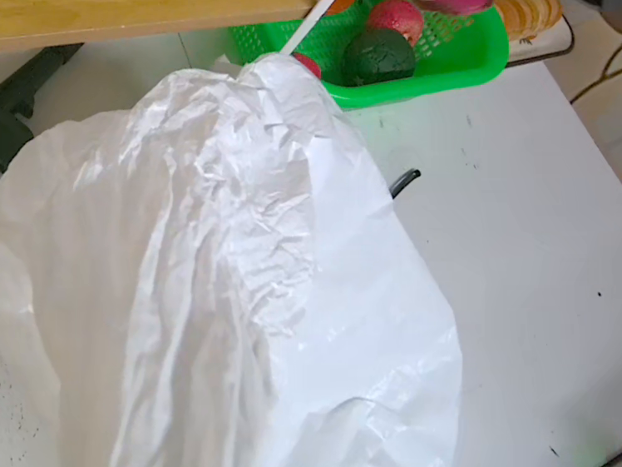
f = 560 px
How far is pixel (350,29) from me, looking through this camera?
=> 645 mm.
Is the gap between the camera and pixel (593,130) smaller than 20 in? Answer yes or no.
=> No.
